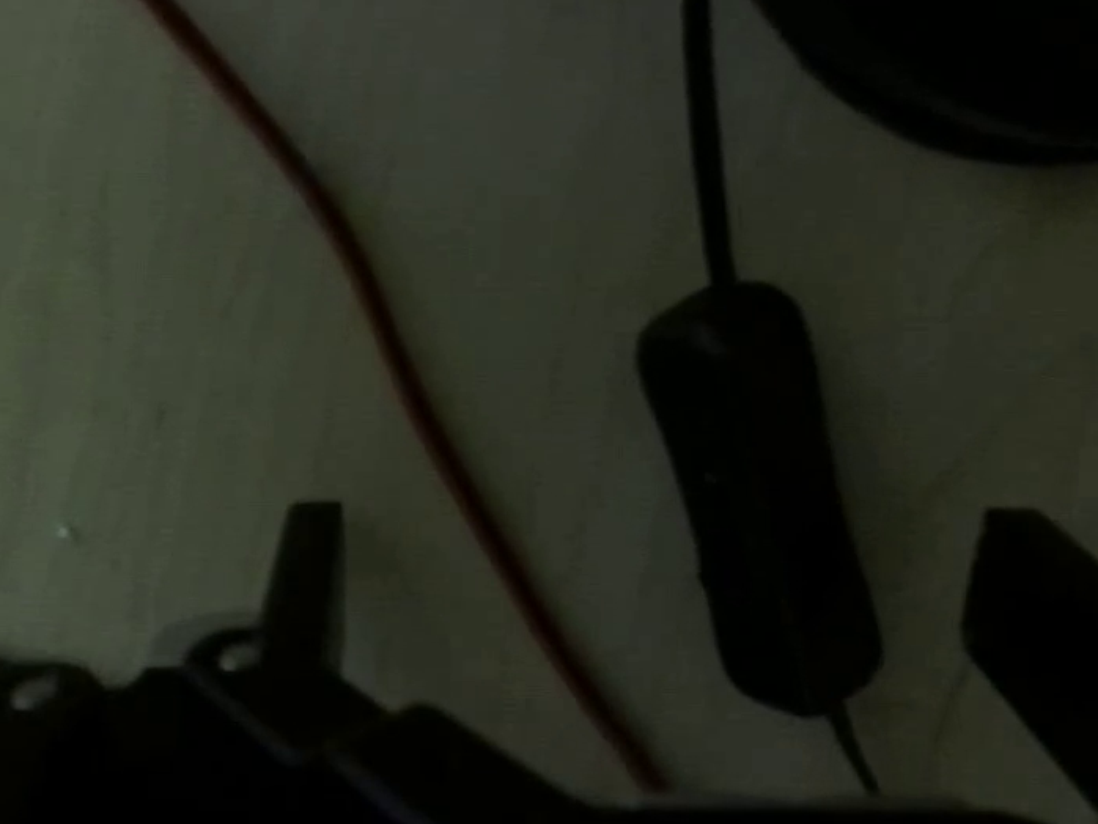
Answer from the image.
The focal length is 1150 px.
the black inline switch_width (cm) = 2.0
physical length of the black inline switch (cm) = 6.1
